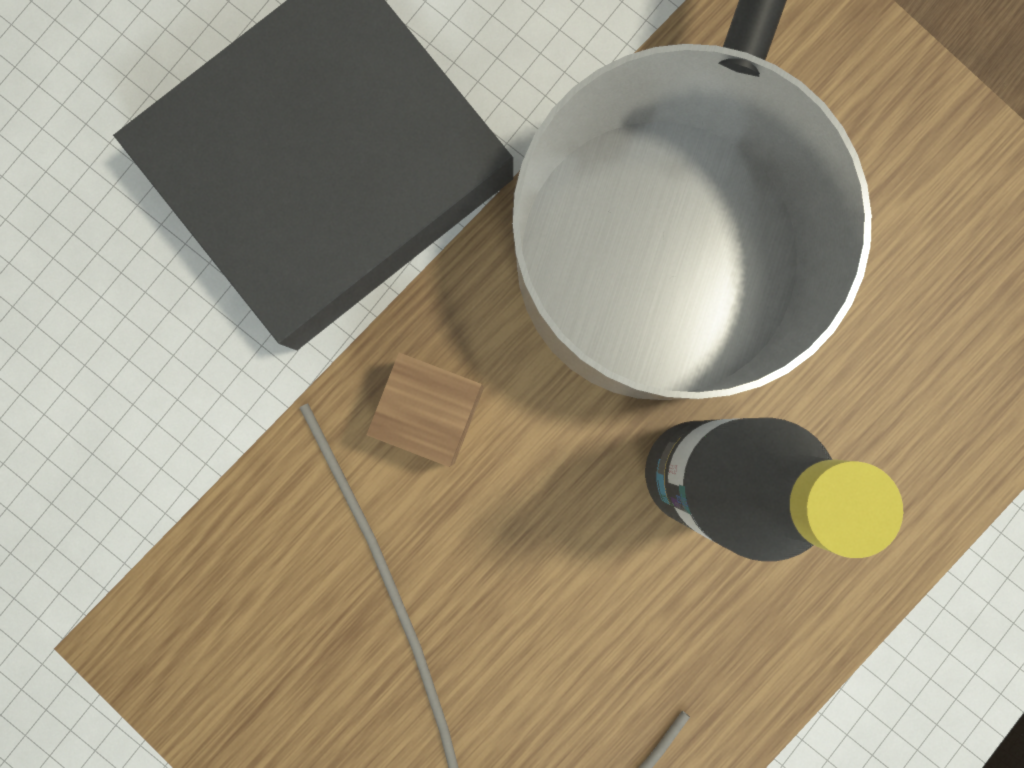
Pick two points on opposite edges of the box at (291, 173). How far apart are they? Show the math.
Actual size ~ 15.9 cm
Opposite edges: (201, 245), (434, 61)
Apparent size = sqrt((434 - 201)**2 + (245 - 61)**2) = 297 px
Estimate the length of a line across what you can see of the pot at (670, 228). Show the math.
Actual size ~ 17.3 cm
Opposite edges: (523, 297), (852, 145)
Apparent size = sqrt((852 - 523)**2 + (297 - 145)**2) = 362 px
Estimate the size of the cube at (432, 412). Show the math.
Actual size ~ 4.8 cm
Opposite edges: (383, 393), (468, 426)
Apparent size = sqrt((468 - 383)**2 + (426 - 393)**2) = 91 px
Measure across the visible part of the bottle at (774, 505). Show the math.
Actual size ~ 5.8 cm
Opposite edges: (774, 418), (774, 561)
Apparent size = 561 - 418 = 143 px
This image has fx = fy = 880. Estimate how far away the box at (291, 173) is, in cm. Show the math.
Distance from the camera = focal length * actual size / apparent size = 880 * 15.9 / 297 = 47.1 cm
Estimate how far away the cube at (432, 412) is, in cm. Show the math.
Distance from the camera = focal length * actual size / apparent size = 880 * 4.8 / 91 = 46.4 cm
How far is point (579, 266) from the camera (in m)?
0.506
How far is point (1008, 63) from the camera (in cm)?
126.0
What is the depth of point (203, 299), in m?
0.509
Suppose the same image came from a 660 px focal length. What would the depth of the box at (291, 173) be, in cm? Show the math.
Distance from the camera = focal length * actual size / apparent size = 660 * 15.9 / 297 = 35.3 cm
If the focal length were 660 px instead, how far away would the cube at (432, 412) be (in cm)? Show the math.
Distance from the camera = focal length * actual size / apparent size = 660 * 4.8 / 91 = 34.8 cm
